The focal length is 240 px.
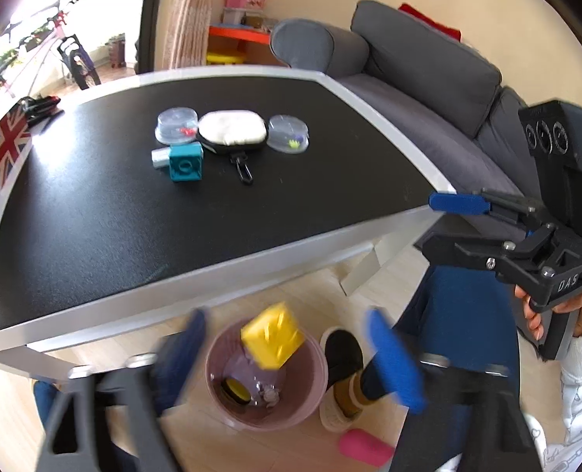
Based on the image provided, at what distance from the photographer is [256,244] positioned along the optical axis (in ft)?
0.64

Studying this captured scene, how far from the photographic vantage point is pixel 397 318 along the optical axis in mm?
700

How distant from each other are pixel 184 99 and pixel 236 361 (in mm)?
560

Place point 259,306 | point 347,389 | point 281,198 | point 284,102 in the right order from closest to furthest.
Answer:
point 281,198
point 284,102
point 347,389
point 259,306

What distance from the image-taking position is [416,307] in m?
0.30

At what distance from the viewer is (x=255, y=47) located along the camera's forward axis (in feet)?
4.16

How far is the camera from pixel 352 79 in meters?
0.71

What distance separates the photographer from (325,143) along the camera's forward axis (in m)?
0.32

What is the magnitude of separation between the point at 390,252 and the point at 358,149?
0.912 ft

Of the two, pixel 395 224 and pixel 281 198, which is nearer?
pixel 281 198

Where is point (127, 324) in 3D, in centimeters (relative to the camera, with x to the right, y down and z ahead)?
(-29.3, 15.3, 33.2)

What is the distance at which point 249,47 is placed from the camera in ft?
4.20

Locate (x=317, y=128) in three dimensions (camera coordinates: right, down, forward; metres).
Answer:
(0.042, -0.169, 0.347)

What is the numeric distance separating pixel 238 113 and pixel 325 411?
0.62 m

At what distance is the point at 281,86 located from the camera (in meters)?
0.44

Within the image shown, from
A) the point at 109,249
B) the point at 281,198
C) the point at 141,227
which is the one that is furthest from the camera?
the point at 281,198

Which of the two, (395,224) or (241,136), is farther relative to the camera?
(395,224)

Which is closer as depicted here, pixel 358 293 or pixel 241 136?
pixel 241 136

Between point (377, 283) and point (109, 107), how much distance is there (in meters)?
0.86

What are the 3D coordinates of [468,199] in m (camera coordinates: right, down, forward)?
(0.157, -0.035, 0.167)

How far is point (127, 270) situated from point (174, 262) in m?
0.04

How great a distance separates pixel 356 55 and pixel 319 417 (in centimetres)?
123.1

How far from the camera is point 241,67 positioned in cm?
48.2
